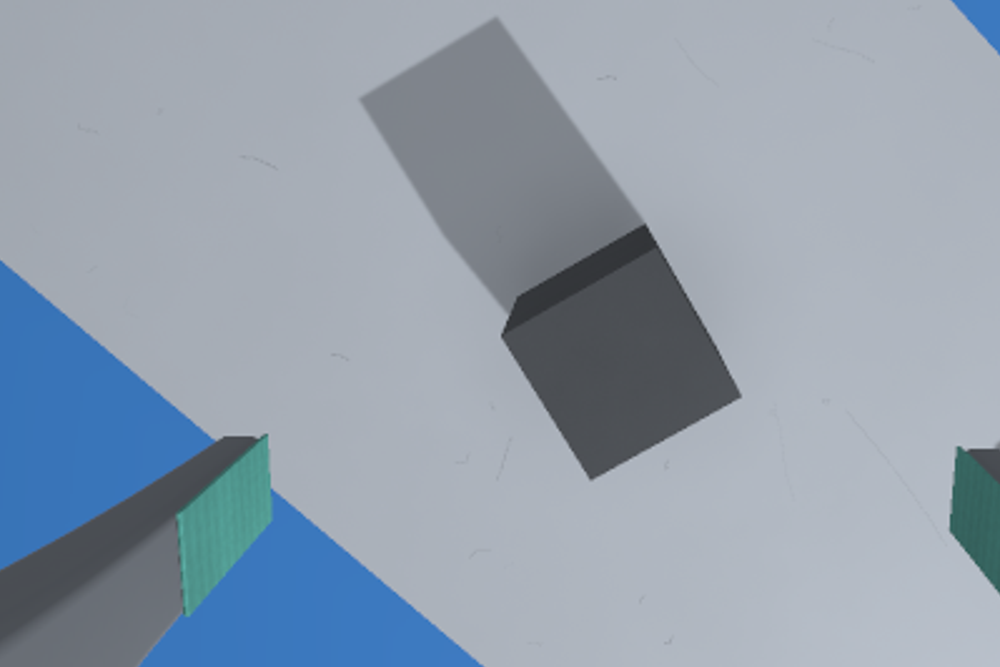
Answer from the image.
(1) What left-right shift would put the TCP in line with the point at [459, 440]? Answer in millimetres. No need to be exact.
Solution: 53 mm left or so.
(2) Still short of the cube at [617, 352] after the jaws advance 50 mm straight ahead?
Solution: yes
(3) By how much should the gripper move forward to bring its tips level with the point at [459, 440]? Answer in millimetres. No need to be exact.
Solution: 148 mm more.
